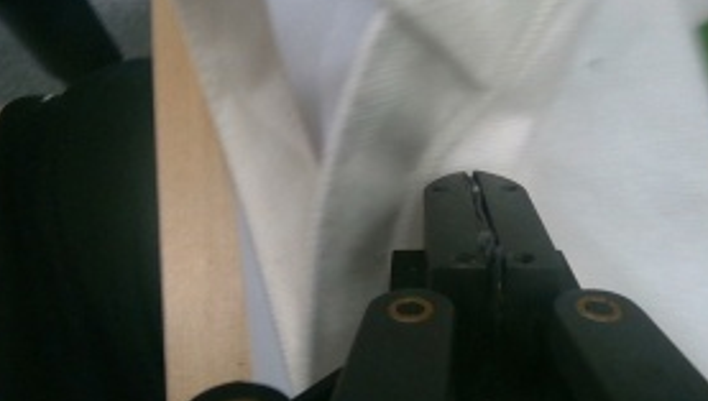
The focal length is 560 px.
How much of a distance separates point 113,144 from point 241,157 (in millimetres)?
167

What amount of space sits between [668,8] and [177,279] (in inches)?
6.13

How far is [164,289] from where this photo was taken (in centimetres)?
18.1

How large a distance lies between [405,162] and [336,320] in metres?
0.03

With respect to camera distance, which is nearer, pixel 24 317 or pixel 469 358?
pixel 469 358

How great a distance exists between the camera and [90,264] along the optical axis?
0.921 feet

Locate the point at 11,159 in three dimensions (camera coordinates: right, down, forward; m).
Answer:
(-0.172, -0.021, 0.303)

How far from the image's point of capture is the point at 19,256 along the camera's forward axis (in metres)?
0.28

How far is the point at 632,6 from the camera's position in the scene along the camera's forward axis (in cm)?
11.6

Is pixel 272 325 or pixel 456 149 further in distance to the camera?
pixel 272 325

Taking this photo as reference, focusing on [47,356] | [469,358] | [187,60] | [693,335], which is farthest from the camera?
[47,356]

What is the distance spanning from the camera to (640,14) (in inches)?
4.59

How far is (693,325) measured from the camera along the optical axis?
0.338 feet

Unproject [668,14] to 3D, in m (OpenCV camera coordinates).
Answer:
(0.072, -0.043, 0.118)

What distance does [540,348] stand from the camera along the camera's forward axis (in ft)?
0.25

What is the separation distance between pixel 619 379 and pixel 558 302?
0.050 feet

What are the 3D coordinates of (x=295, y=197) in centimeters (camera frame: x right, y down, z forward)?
(-1.6, -0.1, 15.7)

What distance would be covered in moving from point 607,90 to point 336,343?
8.0cm

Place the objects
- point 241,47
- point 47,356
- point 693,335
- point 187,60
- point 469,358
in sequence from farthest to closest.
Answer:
1. point 47,356
2. point 187,60
3. point 241,47
4. point 693,335
5. point 469,358

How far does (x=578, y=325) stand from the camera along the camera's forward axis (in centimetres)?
6.4

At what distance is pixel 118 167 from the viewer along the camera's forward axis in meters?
0.29

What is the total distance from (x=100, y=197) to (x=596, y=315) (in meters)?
0.27

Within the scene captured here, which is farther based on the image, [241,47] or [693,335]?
[241,47]
